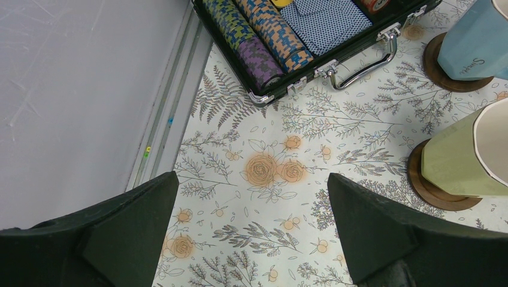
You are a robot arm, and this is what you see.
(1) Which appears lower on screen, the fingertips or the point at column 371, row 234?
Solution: The point at column 371, row 234 is lower in the shot.
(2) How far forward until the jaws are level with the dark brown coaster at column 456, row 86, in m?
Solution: Roughly 0.191 m.
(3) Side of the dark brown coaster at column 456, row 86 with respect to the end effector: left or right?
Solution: Right, judging by the image.
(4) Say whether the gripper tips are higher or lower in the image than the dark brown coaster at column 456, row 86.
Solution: In the image, the gripper tips appear lower than the dark brown coaster at column 456, row 86.
